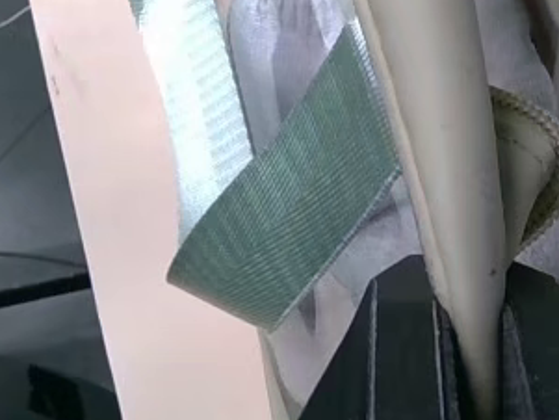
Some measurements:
Tell me how far into the scene the surface at <208, 277> sits, measured from the camera. A rough figure will do. Tell me briefly.
Answer:
Depth: 14 cm.
Tell me how far into the scene the green strap at pixel <288, 201> sits, measured from the camera. A rough figure will do. Tell me briefly.
Answer:
Depth: 12 cm.
Tell me how far into the scene the surface at <493, 90> sits, measured from the camera. A rough figure will do. Tell me briefly.
Answer:
Depth: 8 cm.
Tell me how far into the scene the surface at <65, 385> sits, measured from the camera. A rough figure will do. Tell me briefly.
Answer:
Depth: 54 cm.
Tell me how far into the scene the surface at <88, 60> sits, measured from the camera. A rough figure will do. Tell me briefly.
Answer:
Depth: 30 cm.
